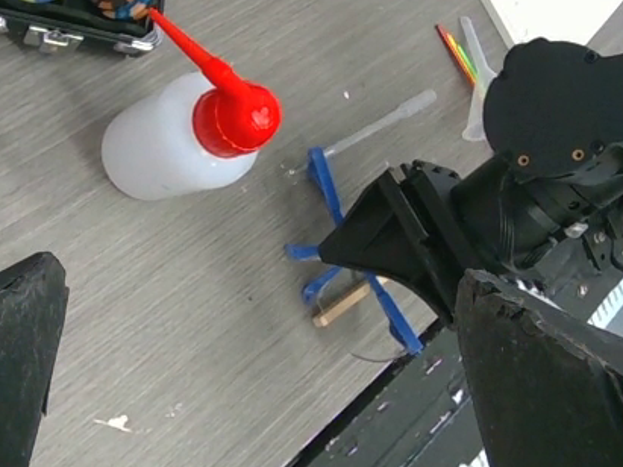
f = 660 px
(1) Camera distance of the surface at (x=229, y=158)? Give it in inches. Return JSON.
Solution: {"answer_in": 12.1}
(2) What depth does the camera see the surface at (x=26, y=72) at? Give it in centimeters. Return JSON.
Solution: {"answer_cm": 36.4}
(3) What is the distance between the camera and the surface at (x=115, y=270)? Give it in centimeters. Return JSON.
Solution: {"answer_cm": 39.1}
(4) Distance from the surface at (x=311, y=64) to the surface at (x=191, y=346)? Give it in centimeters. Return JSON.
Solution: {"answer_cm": 21.7}
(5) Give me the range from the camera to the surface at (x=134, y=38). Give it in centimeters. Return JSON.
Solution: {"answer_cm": 36.1}
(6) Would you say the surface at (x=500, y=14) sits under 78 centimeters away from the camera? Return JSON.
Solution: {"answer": true}
